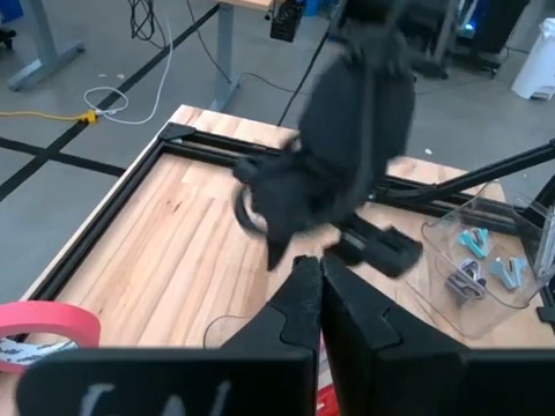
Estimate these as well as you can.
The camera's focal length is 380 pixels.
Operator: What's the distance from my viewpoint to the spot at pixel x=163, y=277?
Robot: Approximately 55.1 centimetres.
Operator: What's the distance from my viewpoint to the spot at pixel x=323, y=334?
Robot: Approximately 9.2 centimetres.
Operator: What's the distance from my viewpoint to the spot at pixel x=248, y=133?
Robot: Approximately 83.9 centimetres.
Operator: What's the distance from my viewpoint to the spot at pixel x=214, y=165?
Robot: Approximately 74.7 centimetres.
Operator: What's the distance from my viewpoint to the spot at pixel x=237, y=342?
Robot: Approximately 6.1 centimetres.
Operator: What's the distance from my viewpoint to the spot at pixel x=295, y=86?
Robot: Approximately 285.5 centimetres.
